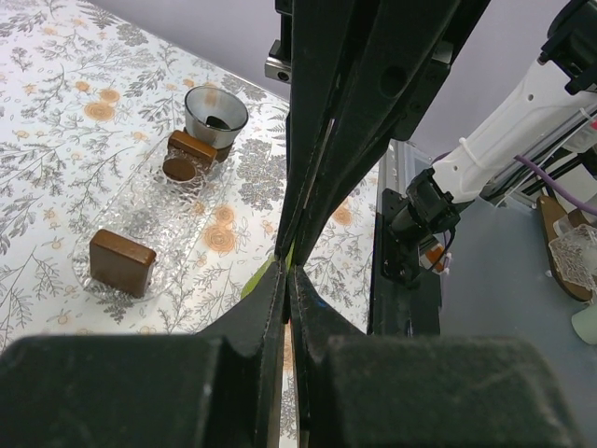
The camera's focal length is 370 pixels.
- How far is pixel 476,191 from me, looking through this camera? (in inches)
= 19.7
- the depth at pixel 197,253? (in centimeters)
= 46.9
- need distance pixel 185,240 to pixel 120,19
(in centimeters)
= 48.7
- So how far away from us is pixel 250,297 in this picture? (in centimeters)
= 10.3
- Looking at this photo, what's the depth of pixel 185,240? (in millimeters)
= 472
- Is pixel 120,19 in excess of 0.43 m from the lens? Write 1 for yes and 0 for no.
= 1
